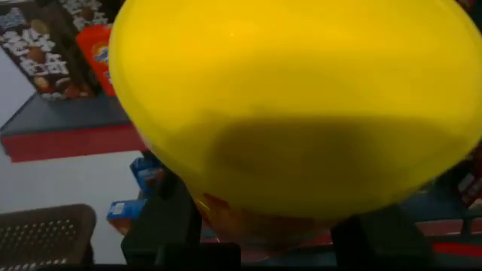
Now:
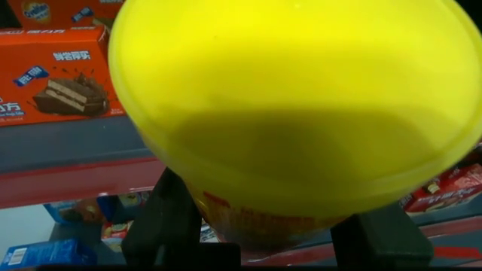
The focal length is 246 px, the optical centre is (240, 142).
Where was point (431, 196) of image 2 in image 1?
out of view
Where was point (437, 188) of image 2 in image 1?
out of view
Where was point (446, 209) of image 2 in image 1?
out of view
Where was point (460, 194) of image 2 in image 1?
out of view
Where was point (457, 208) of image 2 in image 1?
out of view
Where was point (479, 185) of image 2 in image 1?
out of view
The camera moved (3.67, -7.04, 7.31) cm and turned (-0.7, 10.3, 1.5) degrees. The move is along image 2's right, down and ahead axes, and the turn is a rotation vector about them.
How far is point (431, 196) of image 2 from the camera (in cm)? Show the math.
Same point in image 1: out of view, so can't triangulate
Estimated depth ~ 59.9 cm
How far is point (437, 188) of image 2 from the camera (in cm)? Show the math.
Same point in image 1: out of view, so can't triangulate
Estimated depth ~ 60.3 cm
